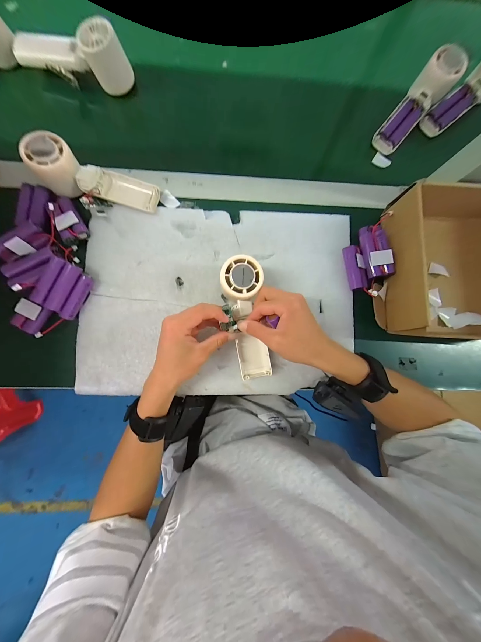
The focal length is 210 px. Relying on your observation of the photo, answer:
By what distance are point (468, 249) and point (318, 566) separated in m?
0.551

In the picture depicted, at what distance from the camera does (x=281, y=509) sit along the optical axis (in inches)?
8.79

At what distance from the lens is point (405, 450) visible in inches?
11.07

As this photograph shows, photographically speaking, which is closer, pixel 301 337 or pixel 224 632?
pixel 224 632

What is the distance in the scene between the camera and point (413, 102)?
1.152ft

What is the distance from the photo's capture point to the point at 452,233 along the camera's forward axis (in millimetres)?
365

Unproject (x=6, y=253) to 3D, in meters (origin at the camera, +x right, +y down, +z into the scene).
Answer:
(-0.324, -0.093, 0.292)

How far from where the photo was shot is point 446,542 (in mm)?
177

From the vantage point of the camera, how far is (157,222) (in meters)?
0.323

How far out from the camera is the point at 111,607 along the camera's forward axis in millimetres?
183

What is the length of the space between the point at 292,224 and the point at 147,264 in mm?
234

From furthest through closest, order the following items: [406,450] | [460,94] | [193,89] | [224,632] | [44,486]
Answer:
[44,486] → [193,89] → [460,94] → [406,450] → [224,632]

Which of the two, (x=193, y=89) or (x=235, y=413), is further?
(x=193, y=89)

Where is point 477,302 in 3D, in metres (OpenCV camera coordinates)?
(0.435, -0.033, 0.389)

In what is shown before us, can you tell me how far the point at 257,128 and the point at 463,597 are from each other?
37.93 inches

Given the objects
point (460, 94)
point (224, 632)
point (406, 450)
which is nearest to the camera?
point (224, 632)

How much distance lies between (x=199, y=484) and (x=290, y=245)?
0.366 meters

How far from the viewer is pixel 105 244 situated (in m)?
0.316

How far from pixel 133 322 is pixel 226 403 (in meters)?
0.249

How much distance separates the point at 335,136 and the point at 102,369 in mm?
857

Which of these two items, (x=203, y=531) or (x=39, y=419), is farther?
(x=39, y=419)

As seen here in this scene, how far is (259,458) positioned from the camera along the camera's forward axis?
11.19 inches

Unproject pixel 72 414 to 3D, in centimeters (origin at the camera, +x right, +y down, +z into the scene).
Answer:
(-83.5, 46.3, 103.7)
